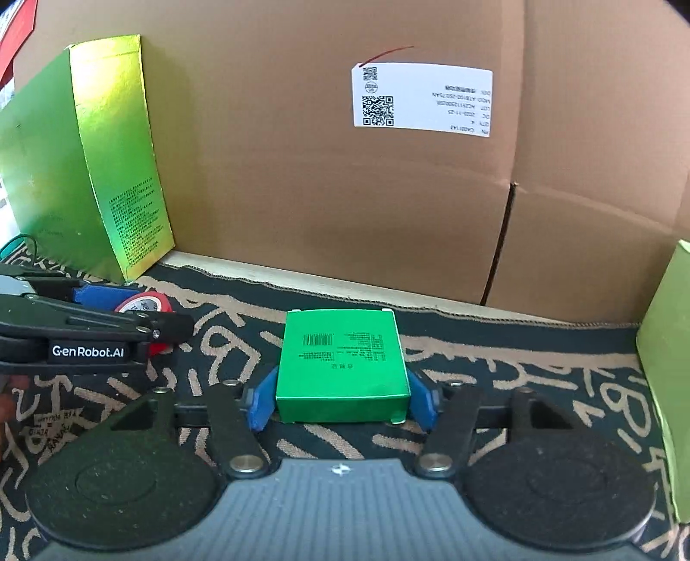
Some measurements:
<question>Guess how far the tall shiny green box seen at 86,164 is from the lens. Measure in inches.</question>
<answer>By my estimate, the tall shiny green box seen at 86,164 is 6.2 inches from the camera.</answer>
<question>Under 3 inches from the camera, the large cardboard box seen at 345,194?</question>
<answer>no</answer>
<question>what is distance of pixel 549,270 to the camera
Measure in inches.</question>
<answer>The z-distance from the camera to pixel 549,270 is 7.3 inches.</answer>
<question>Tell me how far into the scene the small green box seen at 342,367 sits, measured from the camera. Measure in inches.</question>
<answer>The distance between the camera and the small green box seen at 342,367 comes out to 5.1 inches.</answer>
